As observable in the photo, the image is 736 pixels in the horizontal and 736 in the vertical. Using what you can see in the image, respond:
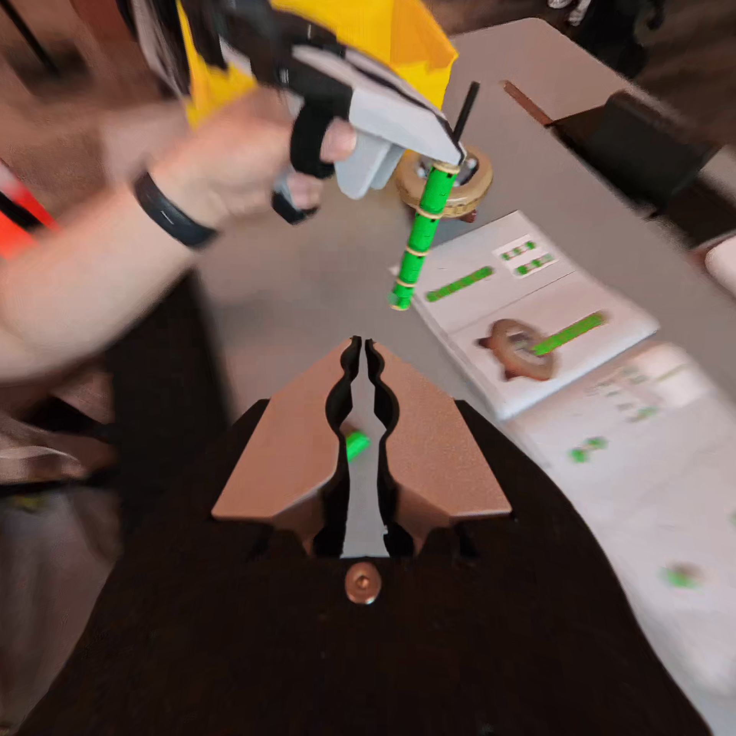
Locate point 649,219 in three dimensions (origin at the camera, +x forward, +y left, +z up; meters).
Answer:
(0.356, -0.325, 0.171)

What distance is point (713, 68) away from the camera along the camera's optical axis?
5.583 feet

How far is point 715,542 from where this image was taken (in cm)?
22.2

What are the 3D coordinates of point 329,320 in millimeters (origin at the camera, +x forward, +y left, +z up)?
(316, 40, 49)

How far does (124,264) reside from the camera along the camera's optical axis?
245mm

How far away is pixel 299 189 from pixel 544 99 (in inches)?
18.26

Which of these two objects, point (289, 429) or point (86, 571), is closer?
point (289, 429)

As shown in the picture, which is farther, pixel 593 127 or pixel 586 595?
pixel 593 127

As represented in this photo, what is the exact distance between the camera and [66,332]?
10.38 inches

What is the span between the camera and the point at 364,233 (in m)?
0.36

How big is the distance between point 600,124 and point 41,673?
0.71 metres

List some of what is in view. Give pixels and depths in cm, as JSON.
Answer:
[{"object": "stalk", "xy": [422, 235], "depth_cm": 20.4}, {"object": "table", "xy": [298, 278], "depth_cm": 33.8}]

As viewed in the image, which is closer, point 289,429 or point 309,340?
point 289,429

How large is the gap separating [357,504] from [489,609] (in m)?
0.21

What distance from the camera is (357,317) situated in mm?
316

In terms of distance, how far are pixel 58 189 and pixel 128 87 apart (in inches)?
32.53

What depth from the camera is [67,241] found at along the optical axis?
0.772 ft

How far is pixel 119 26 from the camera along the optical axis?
184.2 centimetres
